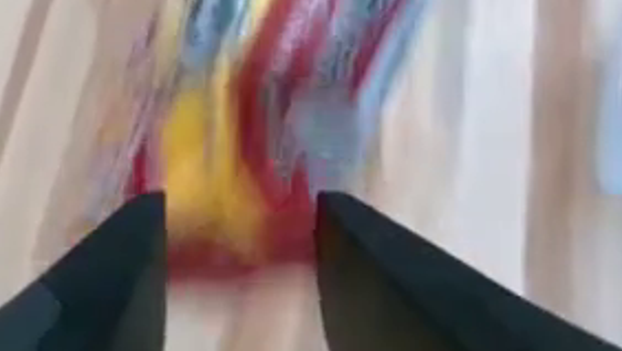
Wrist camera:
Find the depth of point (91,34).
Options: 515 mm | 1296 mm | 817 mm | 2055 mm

515 mm

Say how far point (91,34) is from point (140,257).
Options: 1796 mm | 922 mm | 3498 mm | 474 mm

474 mm

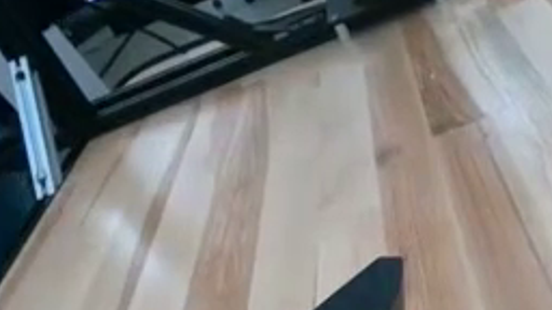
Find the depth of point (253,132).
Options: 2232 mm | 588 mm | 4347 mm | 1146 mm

588 mm

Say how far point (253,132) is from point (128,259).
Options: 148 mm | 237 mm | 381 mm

148 mm

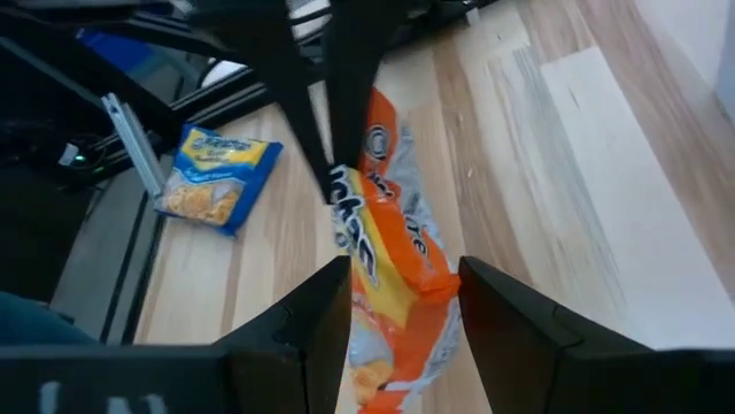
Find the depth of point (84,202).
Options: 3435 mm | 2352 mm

2352 mm

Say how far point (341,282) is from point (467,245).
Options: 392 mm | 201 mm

201 mm

